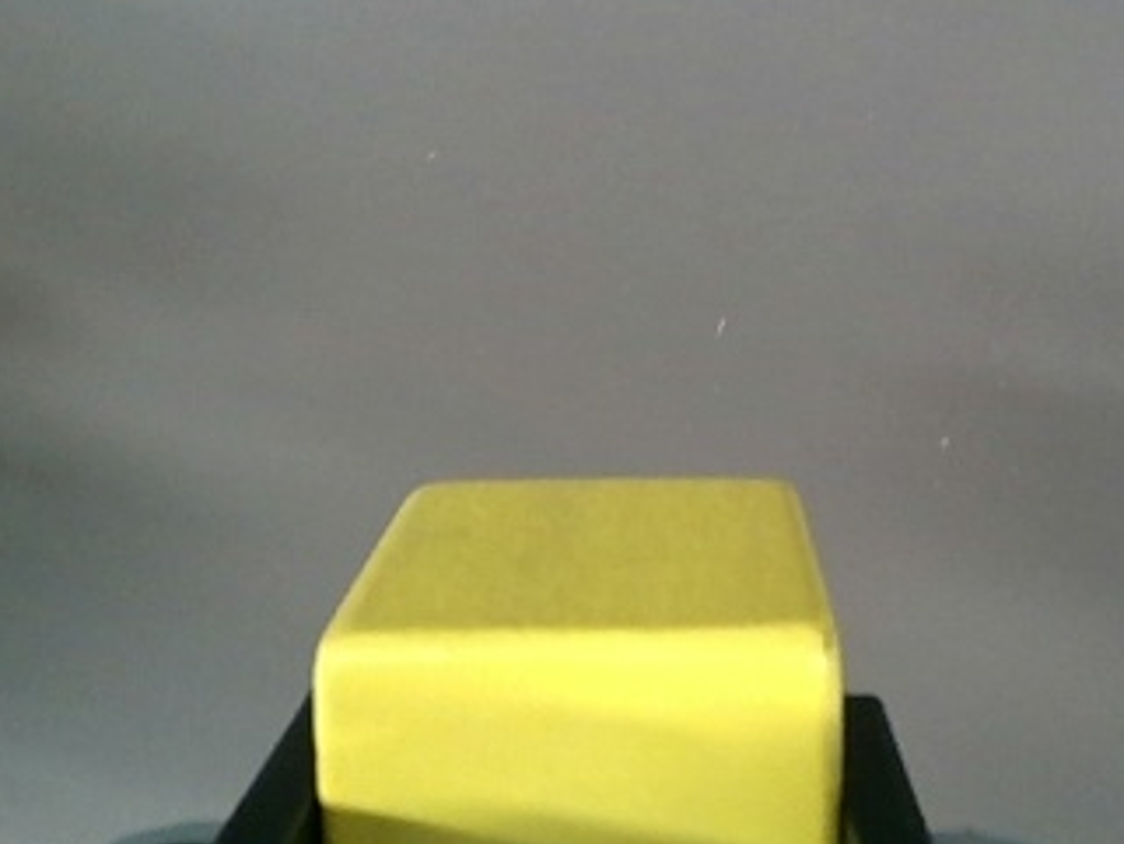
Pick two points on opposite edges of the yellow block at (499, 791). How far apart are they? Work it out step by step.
Real size ≈ 4.9 cm
Edges: (316, 791), (838, 791)
Size in pixels = 838 - 316 = 522 px
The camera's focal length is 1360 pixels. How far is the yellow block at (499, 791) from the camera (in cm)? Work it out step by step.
Depth = focal length × real size / size in pixels = 1360 × 4.9 / 522 = 12.8 cm
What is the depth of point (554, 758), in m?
0.125
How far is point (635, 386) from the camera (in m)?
0.541
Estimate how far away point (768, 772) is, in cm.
12.5
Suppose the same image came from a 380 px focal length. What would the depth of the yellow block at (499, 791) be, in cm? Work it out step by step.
Depth = focal length × real size / size in pixels = 380 × 4.9 / 522 = 3.6 cm
